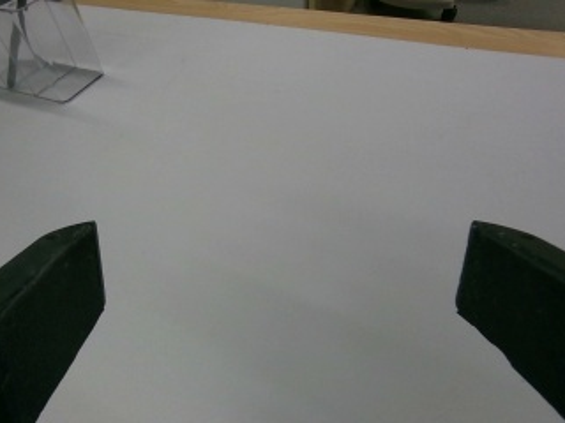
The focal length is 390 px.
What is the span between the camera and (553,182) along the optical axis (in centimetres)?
25.0

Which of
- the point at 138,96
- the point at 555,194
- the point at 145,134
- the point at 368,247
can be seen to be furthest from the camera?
the point at 138,96

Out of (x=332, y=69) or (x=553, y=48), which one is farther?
(x=553, y=48)

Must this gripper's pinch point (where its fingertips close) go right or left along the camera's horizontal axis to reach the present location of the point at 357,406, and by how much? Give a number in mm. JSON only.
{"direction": "right", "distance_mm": 34}

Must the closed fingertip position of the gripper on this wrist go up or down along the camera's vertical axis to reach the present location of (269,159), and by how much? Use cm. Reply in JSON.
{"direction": "up", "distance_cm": 4.4}

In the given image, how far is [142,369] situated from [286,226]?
0.11 meters

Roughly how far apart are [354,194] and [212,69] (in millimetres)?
206

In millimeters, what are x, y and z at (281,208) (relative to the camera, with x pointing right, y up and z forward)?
(-1, 2, 245)

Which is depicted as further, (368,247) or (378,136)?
(378,136)

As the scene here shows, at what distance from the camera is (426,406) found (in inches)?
6.62

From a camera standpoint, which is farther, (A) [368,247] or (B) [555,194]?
(B) [555,194]

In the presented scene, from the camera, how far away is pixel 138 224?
241mm

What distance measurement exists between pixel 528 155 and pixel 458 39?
206 millimetres

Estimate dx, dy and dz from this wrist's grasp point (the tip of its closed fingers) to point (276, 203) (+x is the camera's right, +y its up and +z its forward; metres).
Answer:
(-0.002, 0.011, 0.136)

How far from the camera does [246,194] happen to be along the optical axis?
0.25m

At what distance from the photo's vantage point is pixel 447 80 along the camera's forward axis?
0.33 meters

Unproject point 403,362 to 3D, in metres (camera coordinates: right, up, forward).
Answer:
(0.055, -0.069, 0.181)

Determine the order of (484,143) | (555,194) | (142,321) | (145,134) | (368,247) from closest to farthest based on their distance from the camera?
(142,321), (368,247), (555,194), (484,143), (145,134)

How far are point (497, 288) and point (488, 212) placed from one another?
0.17 m

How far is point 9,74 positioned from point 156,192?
226mm

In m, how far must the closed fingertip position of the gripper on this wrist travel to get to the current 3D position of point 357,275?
0.11

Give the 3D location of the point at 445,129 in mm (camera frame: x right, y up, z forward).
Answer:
(117, 59, 289)

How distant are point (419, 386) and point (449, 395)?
1.2 cm

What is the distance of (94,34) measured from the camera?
44.2cm

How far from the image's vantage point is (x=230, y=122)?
308 mm

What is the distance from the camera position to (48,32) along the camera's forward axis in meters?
0.31

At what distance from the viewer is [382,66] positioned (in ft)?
1.16
